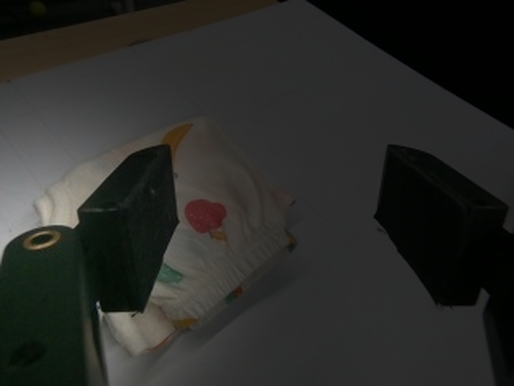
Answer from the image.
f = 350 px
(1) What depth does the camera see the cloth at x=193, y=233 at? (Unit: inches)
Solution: 8.7
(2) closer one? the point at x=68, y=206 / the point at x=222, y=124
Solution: point at x=68, y=206
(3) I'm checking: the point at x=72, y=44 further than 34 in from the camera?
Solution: No.
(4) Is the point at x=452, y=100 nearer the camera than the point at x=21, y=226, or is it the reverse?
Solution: point at x=21, y=226
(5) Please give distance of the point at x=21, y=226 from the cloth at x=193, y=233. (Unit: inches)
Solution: 4.4
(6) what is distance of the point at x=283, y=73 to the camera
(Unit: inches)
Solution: 15.2
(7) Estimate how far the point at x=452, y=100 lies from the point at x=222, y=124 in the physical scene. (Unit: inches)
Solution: 11.2
